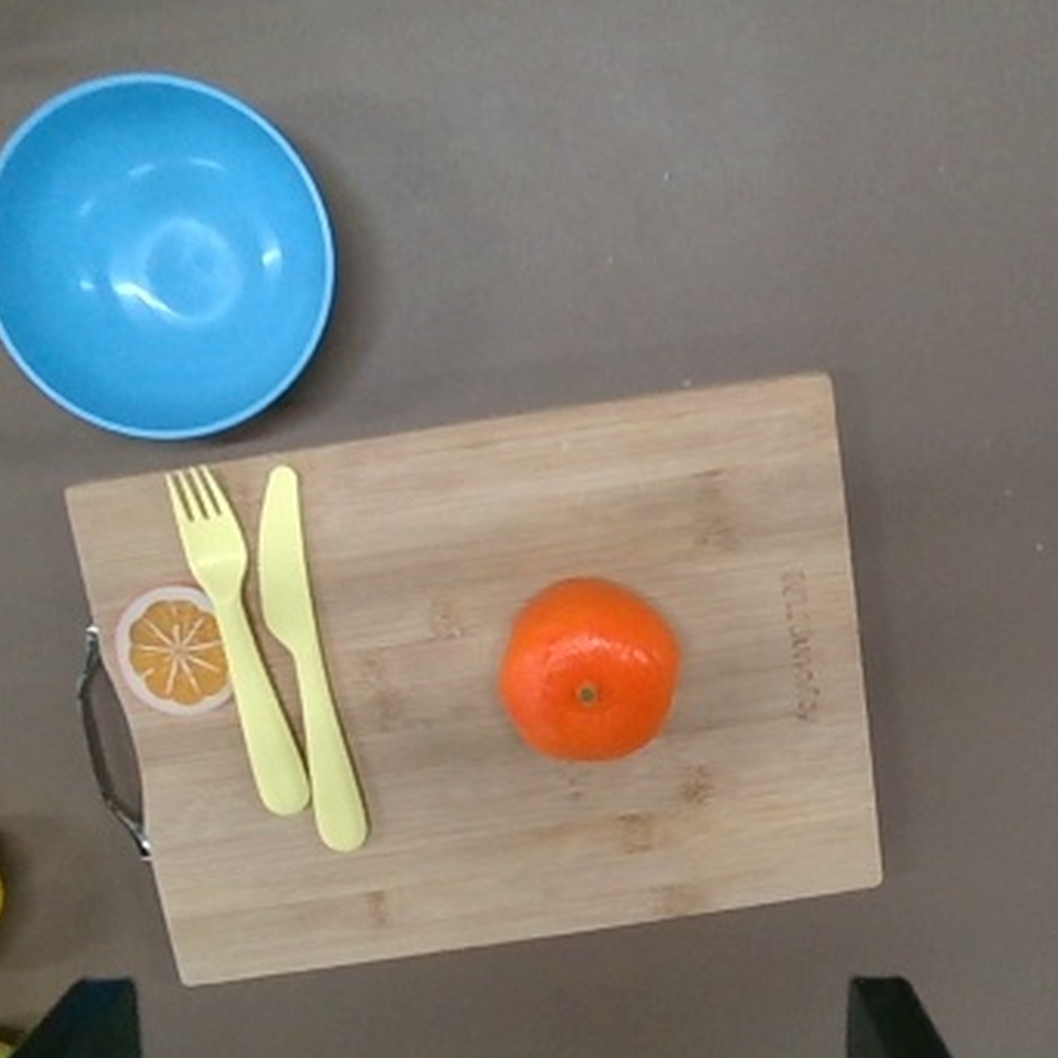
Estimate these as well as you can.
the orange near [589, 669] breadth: 6.9 centimeters
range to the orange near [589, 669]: 46.6 centimeters
